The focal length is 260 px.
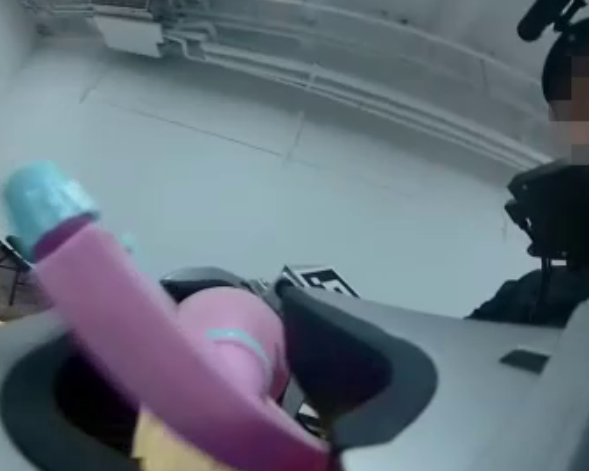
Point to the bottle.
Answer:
(247, 341)

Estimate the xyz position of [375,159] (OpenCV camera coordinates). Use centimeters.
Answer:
(92.6, -80.8, 293.8)

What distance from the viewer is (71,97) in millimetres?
2395

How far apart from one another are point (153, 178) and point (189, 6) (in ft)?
7.126

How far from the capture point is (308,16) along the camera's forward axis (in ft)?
7.988

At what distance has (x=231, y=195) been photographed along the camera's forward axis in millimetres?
2621

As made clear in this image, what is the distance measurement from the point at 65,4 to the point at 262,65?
3.316 meters

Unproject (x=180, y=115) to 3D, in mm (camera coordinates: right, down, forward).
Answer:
(-1297, -1371, 2643)

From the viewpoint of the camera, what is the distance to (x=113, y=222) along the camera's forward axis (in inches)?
92.81

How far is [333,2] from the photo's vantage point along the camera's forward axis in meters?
2.274

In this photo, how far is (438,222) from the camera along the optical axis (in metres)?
2.946

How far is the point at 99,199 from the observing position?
2348 mm

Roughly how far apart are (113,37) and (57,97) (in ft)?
4.079

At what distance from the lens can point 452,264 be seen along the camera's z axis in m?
2.907

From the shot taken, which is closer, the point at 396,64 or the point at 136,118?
the point at 136,118

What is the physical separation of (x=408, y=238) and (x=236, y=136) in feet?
7.004
